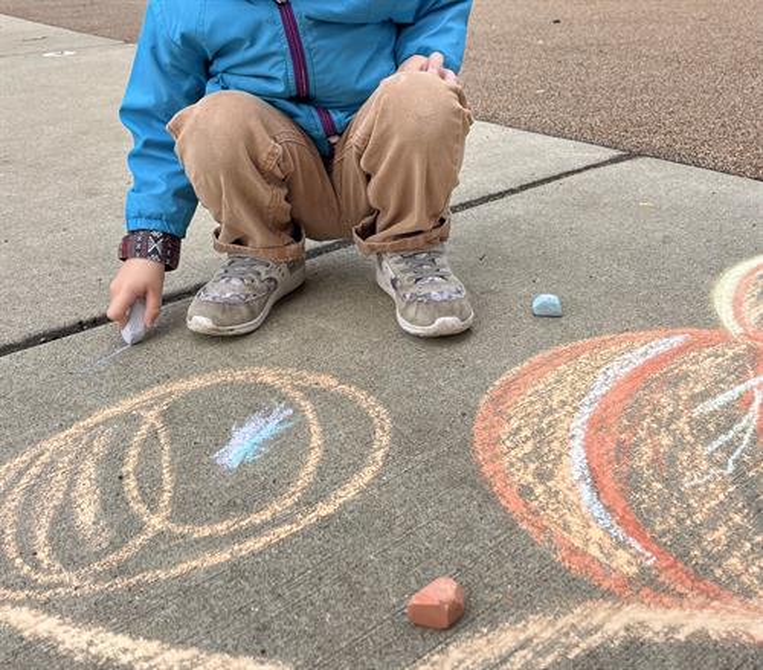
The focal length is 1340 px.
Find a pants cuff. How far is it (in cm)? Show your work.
Location: (399, 241)
Edges: (353, 238), (449, 235)
Apparent span = sqrt((449 - 353)^2 + (238 - 235)^2) = 96 px
Actual span: about 9.4 cm
Depth = focal length * actual span / apparent span = 1340 * 9.4 / 96 = 131.2 cm
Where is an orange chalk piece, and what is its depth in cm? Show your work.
Location: (437, 605)
Edges: (409, 618), (463, 589)
Apparent span = sqrt((463 - 409)^2 + (618 - 589)^2) = 61 px
Actual span: about 4.2 cm
Depth = focal length * actual span / apparent span = 1340 * 4.2 / 61 = 92.3 cm
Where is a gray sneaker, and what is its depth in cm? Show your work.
Location: (243, 295)
Edges: (188, 325), (304, 261)
Apparent span = sqrt((304 - 188)^2 + (325 - 261)^2) = 132 px
Actual span: about 12.6 cm
Depth = focal length * actual span / apparent span = 1340 * 12.6 / 132 = 127.9 cm
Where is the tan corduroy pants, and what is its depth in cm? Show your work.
Location: (339, 197)
Edges: (189, 179), (461, 161)
Apparent span = sqrt((461 - 189)^2 + (179 - 161)^2) = 273 px
Actual span: about 25.5 cm
Depth = focal length * actual span / apparent span = 1340 * 25.5 / 273 = 125.2 cm
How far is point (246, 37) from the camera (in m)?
1.259
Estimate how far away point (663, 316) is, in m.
1.255
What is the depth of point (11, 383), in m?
1.185
